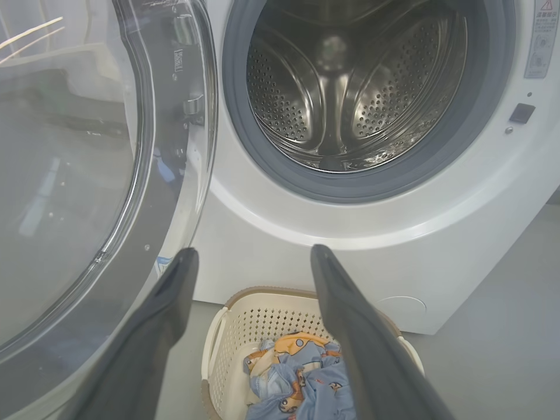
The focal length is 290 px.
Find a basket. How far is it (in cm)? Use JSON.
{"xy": [266, 312], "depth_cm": 49.4}
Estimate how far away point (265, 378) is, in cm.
40.9
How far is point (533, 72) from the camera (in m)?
0.298
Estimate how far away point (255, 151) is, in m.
0.391
